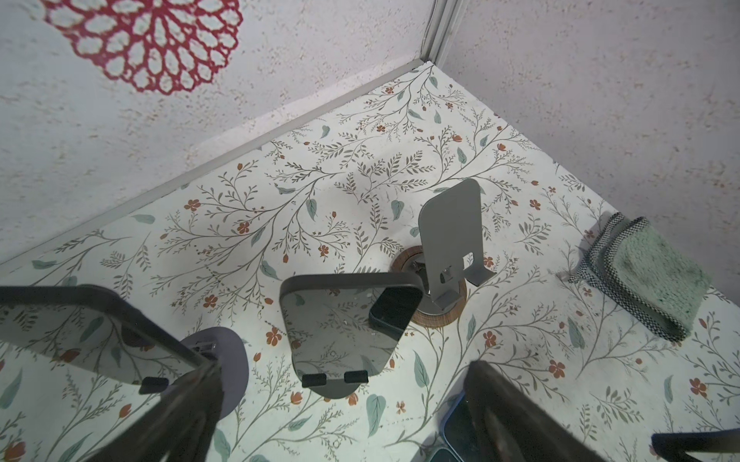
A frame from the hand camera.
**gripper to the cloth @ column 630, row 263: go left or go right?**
right

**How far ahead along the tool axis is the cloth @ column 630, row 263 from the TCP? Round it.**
around 8 inches

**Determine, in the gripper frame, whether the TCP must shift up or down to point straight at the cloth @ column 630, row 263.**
down

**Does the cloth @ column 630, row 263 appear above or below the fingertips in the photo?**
above

